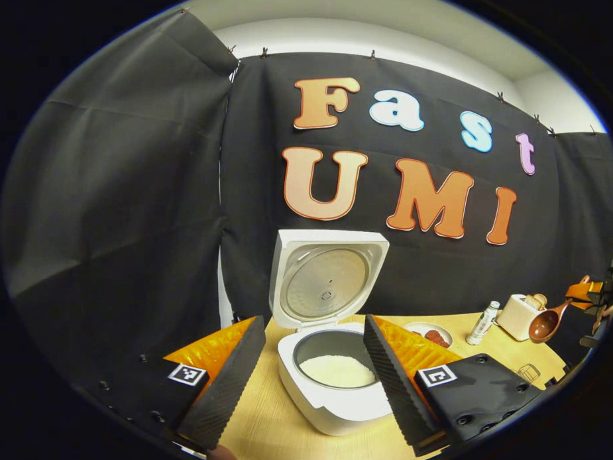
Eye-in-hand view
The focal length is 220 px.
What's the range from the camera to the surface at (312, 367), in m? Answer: around 0.400 metres
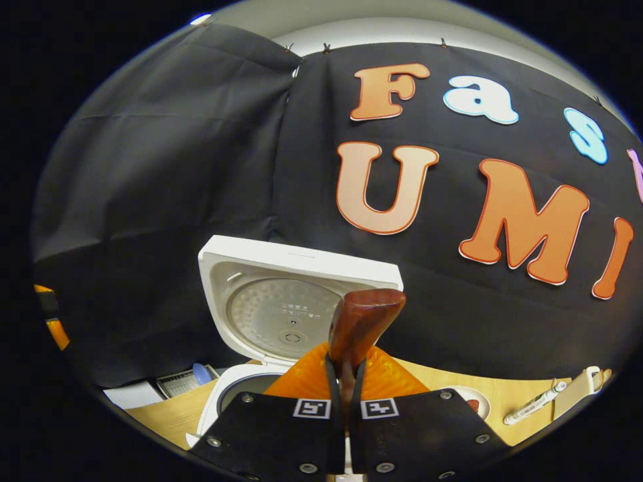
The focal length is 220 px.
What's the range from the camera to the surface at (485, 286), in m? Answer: around 0.455 metres
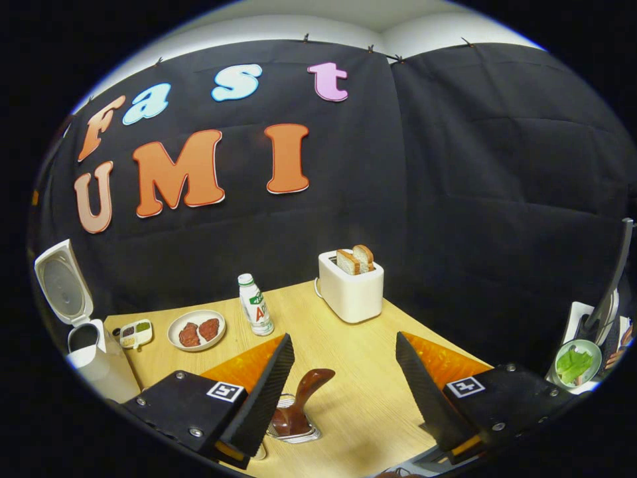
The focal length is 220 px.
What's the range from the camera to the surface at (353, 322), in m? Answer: around 0.525 metres
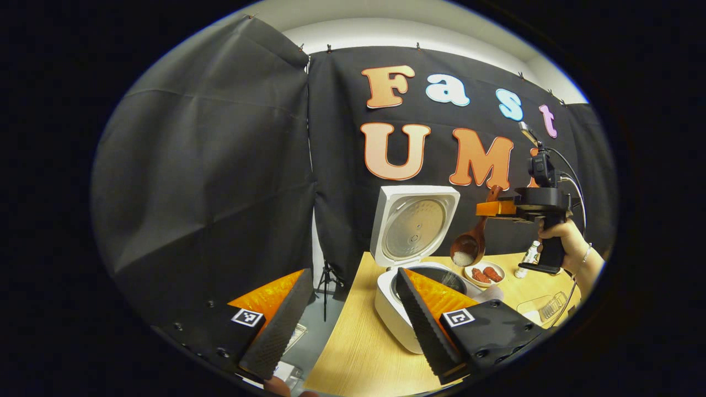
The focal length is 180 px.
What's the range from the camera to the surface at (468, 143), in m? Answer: around 0.685 metres
